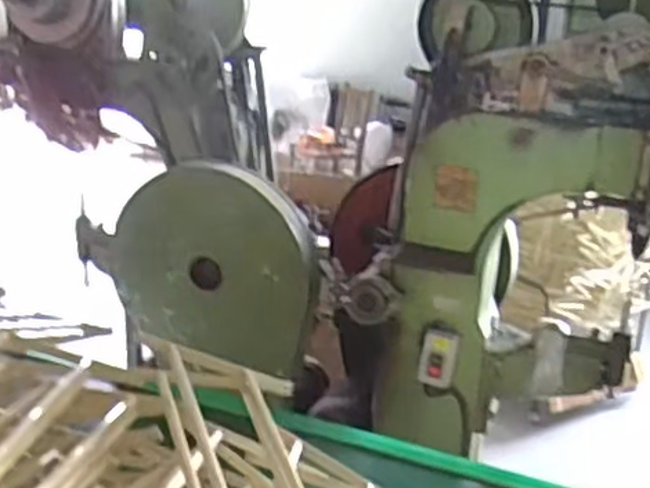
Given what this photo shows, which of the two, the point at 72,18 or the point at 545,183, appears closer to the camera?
the point at 545,183

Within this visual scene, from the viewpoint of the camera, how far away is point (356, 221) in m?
2.10

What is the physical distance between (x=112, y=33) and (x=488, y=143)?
88.4cm

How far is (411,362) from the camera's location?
181.1 centimetres

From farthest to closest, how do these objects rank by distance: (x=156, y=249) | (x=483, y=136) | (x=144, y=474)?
(x=156, y=249)
(x=483, y=136)
(x=144, y=474)

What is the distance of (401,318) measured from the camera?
1.80 meters

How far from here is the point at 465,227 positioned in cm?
172.8

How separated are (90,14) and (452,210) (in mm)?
897

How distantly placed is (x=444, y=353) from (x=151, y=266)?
661 mm

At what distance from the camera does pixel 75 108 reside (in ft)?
7.01

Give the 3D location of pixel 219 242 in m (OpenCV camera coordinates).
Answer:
(-0.220, -0.001, 1.822)

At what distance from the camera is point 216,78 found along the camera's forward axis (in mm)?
1845

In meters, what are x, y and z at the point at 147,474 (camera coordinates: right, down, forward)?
(-0.236, 0.310, 1.138)

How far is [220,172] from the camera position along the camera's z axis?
71.12 inches

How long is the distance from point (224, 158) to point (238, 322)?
0.37m

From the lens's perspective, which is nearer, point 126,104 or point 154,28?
point 154,28

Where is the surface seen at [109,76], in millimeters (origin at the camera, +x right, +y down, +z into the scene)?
(-492, -383, 2060)

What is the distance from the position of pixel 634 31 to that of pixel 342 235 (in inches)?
33.81

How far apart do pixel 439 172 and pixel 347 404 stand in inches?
26.70

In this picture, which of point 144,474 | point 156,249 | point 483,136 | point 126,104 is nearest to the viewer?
point 144,474

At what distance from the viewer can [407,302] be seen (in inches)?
70.38

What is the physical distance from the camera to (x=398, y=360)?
1.82m

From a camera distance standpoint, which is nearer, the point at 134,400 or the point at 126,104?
the point at 134,400
